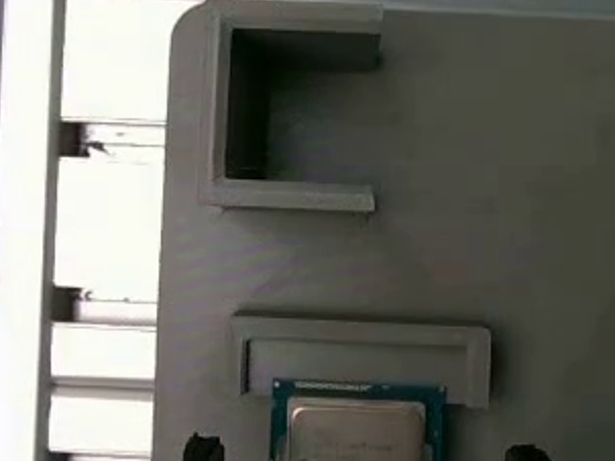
Distance from pixel (587,315) to pixel (609,447) in cm? approximately 3.1 cm
Am I right that pixel (253,98) is closer to the camera than pixel (115,311), or not? Return a boolean. true
How much distance separates the camera from pixel (446,398) in cm? approximately 17.7 cm
Camera-to-pixel (609,447) range in cm? approximately 18.6 cm
Can you tell how far pixel (418,231) is from the camera in cm? approximately 18.7 cm
